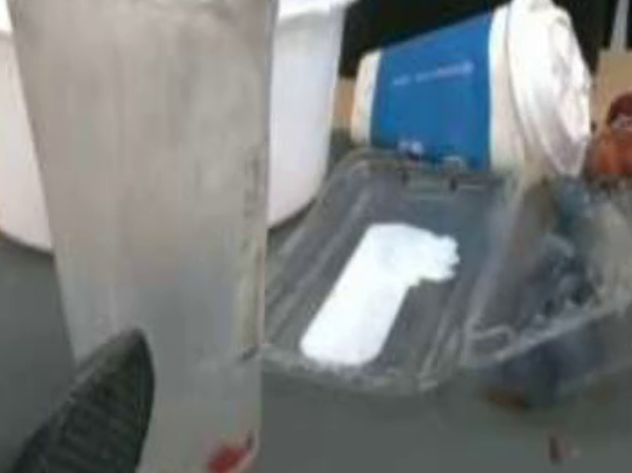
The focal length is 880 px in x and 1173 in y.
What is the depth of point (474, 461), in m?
0.31
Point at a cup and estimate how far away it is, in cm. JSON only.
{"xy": [488, 92], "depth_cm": 50.2}
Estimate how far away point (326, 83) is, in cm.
46.9
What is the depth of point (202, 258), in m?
0.27
